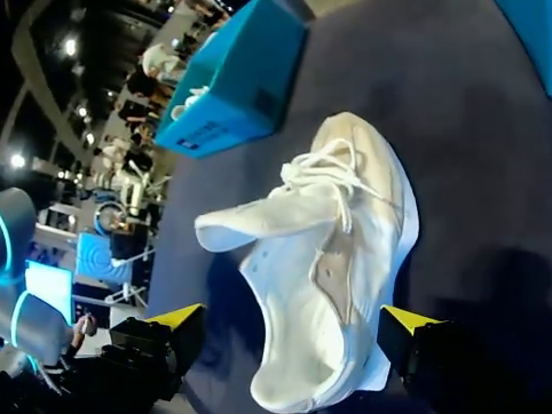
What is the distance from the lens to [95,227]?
8.089 ft

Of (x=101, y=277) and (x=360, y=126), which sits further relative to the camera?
(x=101, y=277)

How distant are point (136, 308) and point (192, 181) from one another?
3.984 m

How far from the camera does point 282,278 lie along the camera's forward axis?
18.9 centimetres

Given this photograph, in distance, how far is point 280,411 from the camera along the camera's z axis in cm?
12.1

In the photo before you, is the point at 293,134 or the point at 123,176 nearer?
the point at 293,134

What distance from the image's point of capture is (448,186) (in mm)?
183

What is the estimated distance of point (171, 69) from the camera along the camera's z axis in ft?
12.431

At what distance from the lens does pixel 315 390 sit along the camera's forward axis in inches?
5.12

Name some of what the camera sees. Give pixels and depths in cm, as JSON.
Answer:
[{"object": "shoe", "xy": [329, 262], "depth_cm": 14.0}]

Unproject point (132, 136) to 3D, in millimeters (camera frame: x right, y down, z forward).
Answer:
(-3642, -1813, 5138)

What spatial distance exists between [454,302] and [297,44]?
0.523m

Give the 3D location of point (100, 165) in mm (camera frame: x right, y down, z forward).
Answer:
(-4396, -1104, 4788)

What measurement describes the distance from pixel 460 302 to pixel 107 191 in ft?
12.105

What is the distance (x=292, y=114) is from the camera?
15.26 inches

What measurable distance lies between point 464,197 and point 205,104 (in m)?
0.370

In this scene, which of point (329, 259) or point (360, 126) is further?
point (360, 126)

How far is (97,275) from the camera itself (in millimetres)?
2403
